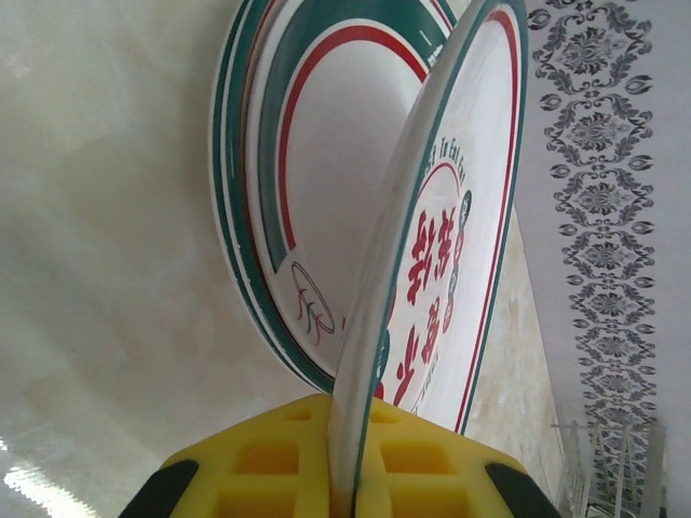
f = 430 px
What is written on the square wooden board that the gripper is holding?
The gripper is holding a round plate, not a square wooden board.
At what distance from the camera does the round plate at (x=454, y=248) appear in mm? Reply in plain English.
160 mm, roughly.
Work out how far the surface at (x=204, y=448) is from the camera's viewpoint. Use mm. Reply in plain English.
About 68 mm from the camera.
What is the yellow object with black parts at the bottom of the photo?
It is the gripper, with its two yellow fingers closed together.
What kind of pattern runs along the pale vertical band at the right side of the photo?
It is a dark, ornate floral pattern that repeats along the band.
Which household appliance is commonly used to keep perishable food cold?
A refrigerator.
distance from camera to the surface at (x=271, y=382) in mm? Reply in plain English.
The surface at (x=271, y=382) sits about 175 mm away.
